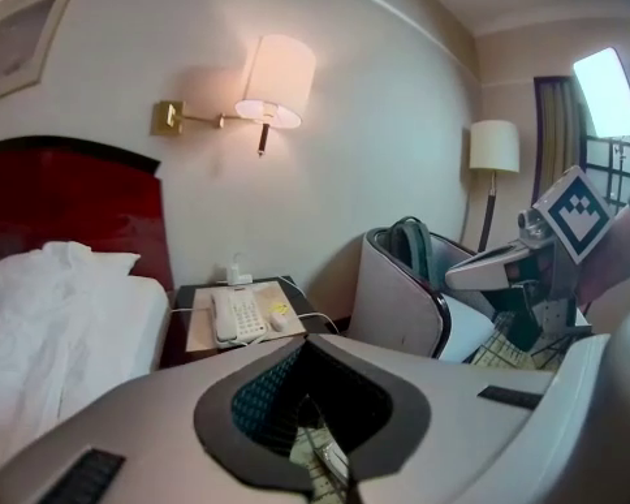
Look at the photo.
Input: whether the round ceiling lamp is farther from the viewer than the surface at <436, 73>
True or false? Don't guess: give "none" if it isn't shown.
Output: none
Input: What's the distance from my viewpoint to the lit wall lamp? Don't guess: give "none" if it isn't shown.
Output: 18.5 inches
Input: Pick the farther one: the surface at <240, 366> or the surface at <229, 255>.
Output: the surface at <229, 255>
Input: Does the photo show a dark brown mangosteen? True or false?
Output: false
